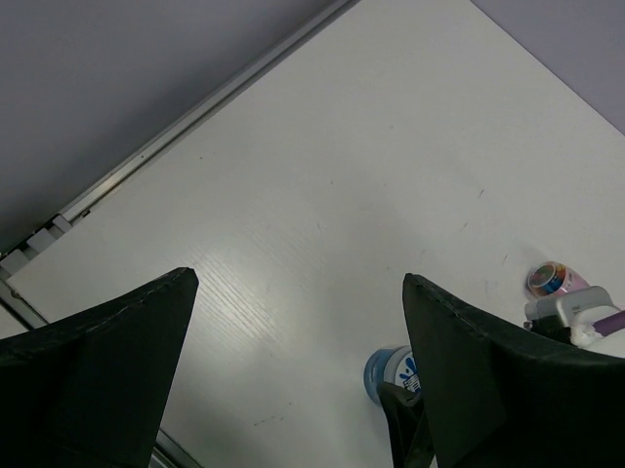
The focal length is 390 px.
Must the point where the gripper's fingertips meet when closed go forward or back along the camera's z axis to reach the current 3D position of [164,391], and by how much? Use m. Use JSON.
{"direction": "back", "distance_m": 0.027}

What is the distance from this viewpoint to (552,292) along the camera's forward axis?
424 millimetres

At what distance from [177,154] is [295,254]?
0.545ft

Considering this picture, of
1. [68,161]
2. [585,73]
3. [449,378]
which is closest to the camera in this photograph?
[449,378]

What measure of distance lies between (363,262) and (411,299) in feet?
0.94

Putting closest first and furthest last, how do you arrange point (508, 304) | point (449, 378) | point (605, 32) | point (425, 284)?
1. point (449, 378)
2. point (425, 284)
3. point (508, 304)
4. point (605, 32)

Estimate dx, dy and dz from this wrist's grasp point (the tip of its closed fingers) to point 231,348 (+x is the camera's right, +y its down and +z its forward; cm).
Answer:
(-7.2, 9.0, 21.9)

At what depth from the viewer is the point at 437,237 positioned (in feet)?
1.48

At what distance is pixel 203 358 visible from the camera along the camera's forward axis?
0.36 m

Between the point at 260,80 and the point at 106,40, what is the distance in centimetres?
18.2

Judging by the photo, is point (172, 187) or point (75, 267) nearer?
point (75, 267)

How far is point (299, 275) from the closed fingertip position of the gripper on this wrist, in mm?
254

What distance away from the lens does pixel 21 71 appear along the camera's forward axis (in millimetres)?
275

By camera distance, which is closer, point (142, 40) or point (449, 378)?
point (449, 378)

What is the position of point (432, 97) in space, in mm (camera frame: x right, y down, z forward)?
(159, -186, 508)

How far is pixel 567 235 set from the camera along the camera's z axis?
49.4 cm

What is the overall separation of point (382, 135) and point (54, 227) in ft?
1.24

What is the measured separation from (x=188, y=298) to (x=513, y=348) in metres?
0.11

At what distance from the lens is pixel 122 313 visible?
97mm

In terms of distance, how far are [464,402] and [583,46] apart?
0.64 m

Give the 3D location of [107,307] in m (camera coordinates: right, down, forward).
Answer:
(-0.055, 0.019, 0.102)

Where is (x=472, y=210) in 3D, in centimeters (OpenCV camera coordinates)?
(19.7, -3.4, 47.3)

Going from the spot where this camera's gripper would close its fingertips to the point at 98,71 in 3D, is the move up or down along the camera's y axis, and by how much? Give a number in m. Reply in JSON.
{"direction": "up", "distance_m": 0.161}

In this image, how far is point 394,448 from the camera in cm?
29.3

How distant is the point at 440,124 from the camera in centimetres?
49.9

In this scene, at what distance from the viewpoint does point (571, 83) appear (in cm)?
57.2

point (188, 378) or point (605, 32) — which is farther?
point (605, 32)
